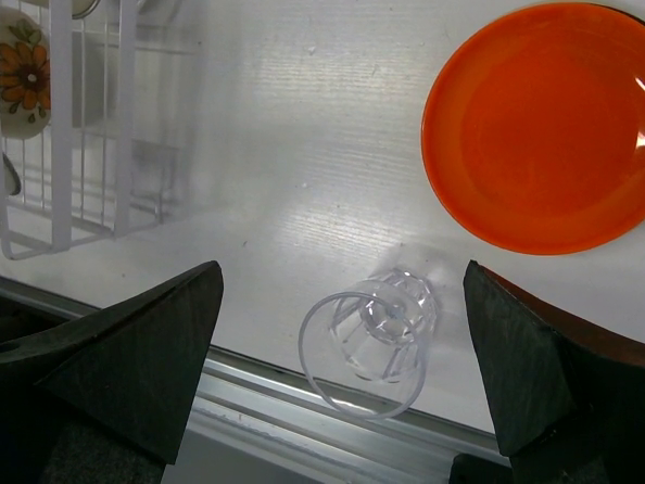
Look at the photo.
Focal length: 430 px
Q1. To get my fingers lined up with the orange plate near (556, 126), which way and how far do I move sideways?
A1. 13.4 cm right

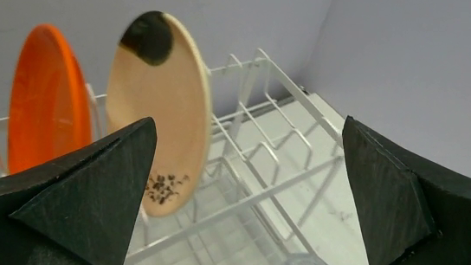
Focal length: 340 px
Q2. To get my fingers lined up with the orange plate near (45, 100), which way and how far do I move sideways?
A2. 15.3 cm left

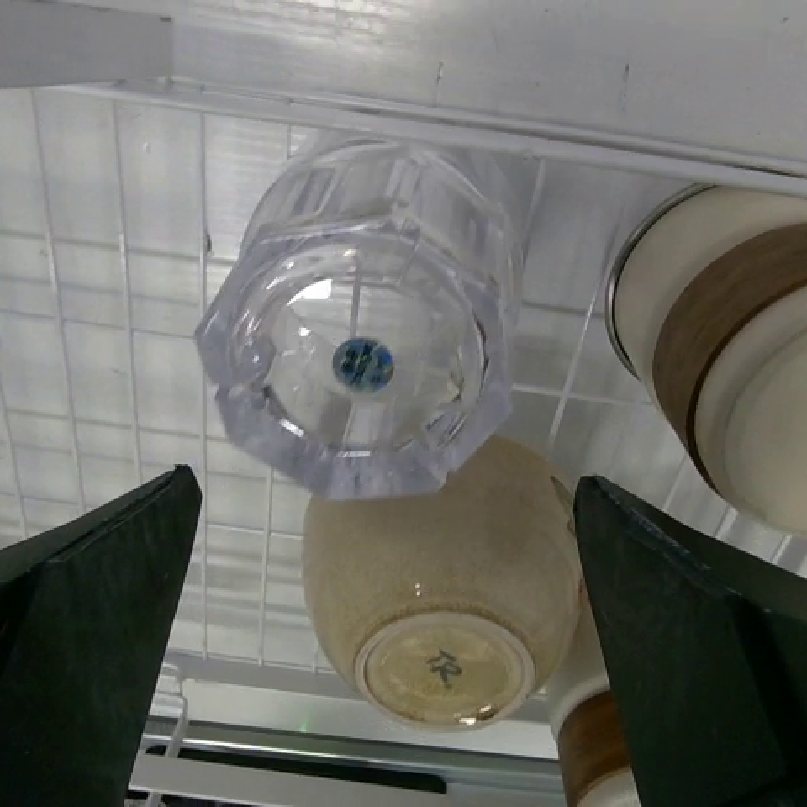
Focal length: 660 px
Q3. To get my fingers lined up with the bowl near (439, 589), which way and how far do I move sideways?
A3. 1.5 cm right

